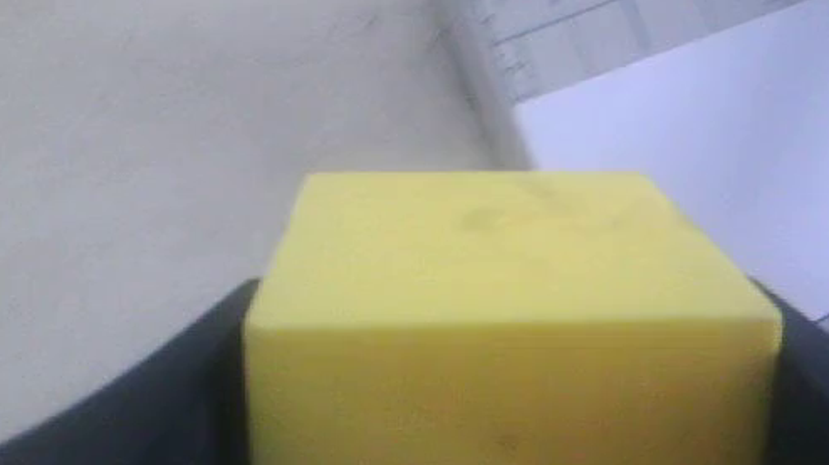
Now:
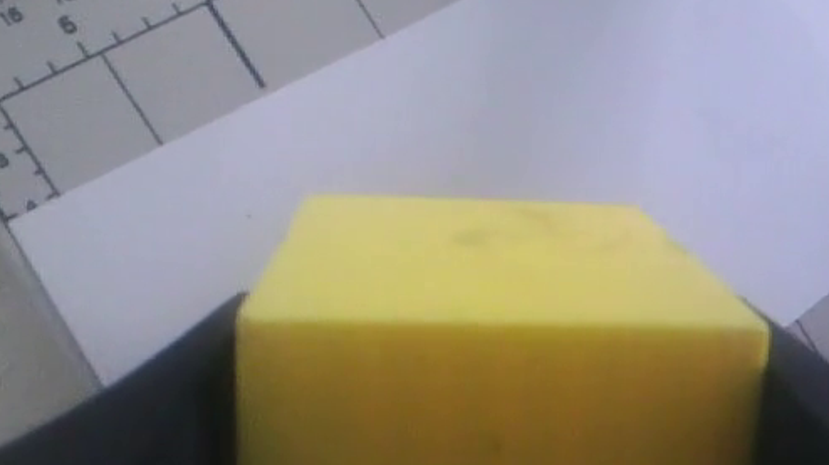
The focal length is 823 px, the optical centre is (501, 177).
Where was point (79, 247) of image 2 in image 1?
[550, 120]
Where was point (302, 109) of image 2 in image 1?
[670, 65]
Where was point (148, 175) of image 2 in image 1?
[587, 88]
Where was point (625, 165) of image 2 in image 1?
out of view
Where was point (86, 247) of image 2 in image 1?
[553, 121]
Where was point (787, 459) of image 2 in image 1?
on the gripper
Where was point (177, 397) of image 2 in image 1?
on the gripper
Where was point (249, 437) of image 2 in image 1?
on the gripper
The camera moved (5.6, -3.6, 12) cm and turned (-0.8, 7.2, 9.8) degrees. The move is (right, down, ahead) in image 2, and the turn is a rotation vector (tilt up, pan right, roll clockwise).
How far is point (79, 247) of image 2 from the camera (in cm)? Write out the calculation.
Match in image 1: (550, 120)
Lens distortion: small
Without the rotation = (550, 120) rotated by (0.8, -7.2, -9.8) degrees = (436, 110)
Disparity in x = 436 - 79 = 357 px
Pixels from centre = 436 - 501 = -65 px
Depth = (focal length * move right - pixels from centre * move ahead) / disparity = (823 * 5.6 - (-65) * 12) / 357 = (4608.8 - (-780)) / 357 = 5388.8 / 357 = 15.1 cm
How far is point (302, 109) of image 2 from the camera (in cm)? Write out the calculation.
Match in image 1: (670, 65)
Lens distortion: small
Without the rotation = (670, 65) rotated by (0.8, -7.2, -9.8) degrees = (543, 37)
Disparity in x = 543 - 302 = 241 px
Pixels from centre = 543 - 501 = 42 px
Depth = (focal length * move right - pixels from centre * move ahead) / disparity = (823 * 5.6 - 42 * 12) / 241 = (4608.8 - 504) / 241 = 4104.8 / 241 = 17.0 cm
